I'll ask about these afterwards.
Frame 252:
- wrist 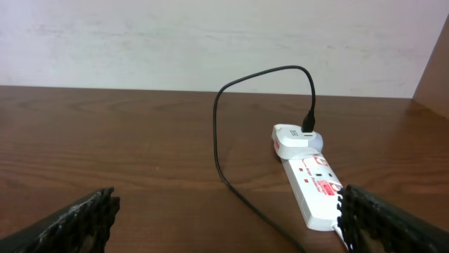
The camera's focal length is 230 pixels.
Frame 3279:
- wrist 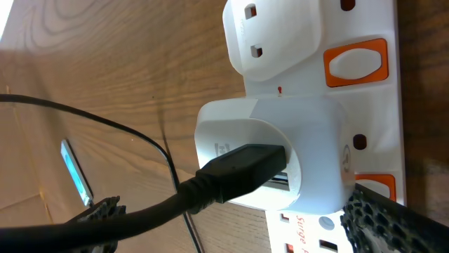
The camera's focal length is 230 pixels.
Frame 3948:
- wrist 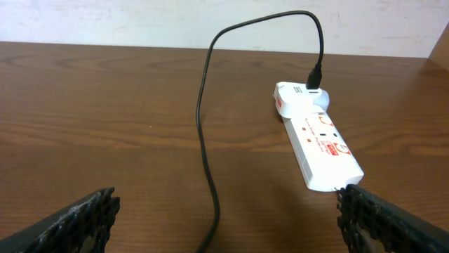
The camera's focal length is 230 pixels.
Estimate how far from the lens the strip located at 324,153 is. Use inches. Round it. 11
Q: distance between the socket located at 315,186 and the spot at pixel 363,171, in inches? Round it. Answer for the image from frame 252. 5
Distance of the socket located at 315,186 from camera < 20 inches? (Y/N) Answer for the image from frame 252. Y
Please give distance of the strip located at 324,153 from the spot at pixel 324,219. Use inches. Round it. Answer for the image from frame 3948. 3
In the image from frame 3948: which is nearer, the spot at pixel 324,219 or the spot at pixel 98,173 spot at pixel 324,219
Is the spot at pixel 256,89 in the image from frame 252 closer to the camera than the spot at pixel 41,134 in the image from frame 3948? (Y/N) N
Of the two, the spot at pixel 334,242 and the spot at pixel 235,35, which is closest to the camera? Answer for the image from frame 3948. spot at pixel 334,242
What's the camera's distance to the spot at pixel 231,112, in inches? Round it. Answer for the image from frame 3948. 15
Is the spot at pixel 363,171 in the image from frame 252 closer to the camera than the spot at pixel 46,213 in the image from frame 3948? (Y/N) N
